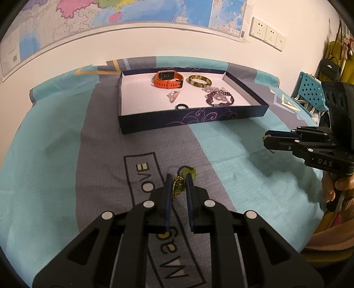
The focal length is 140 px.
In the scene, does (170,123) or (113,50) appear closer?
(170,123)

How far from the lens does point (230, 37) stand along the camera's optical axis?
0.342 metres

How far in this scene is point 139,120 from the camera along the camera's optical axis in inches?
6.87

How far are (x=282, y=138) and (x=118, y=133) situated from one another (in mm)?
229

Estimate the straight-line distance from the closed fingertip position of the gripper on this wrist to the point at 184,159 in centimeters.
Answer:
4.2

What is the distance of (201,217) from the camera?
0.233 feet

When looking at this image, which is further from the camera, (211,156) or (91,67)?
(91,67)

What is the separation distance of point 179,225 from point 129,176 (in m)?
0.076

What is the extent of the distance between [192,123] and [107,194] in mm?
159

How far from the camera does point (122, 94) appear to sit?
0.821 feet

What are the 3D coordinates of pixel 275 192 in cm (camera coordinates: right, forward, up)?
(13.7, 14.4, -6.9)

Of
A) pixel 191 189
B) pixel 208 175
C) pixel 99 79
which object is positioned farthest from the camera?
pixel 99 79

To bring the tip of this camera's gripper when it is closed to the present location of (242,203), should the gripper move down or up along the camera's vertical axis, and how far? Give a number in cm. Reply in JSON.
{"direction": "down", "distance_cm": 3.6}

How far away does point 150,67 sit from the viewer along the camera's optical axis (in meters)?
0.343

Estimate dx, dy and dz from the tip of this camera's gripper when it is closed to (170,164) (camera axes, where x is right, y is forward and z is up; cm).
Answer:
(-0.9, 3.1, 0.9)

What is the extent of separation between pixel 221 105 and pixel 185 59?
21.5cm

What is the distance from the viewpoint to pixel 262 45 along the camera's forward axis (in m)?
0.379

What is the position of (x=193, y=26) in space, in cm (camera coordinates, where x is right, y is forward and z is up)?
(4.5, 29.4, 35.0)

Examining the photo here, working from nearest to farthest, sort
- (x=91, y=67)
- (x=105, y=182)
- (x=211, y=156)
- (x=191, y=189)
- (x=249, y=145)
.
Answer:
(x=191, y=189), (x=105, y=182), (x=211, y=156), (x=249, y=145), (x=91, y=67)

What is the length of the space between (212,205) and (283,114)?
0.381 m

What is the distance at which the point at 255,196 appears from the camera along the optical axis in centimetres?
14.0

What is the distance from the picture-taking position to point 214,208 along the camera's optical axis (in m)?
0.073

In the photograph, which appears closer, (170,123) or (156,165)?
(156,165)

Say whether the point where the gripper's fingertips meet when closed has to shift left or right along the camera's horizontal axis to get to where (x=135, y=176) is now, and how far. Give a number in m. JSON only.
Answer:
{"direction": "left", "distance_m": 0.048}

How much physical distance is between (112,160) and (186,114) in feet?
0.389

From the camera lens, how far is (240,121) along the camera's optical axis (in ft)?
0.783

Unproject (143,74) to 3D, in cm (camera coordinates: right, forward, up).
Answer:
(-8.4, 29.5, 16.7)
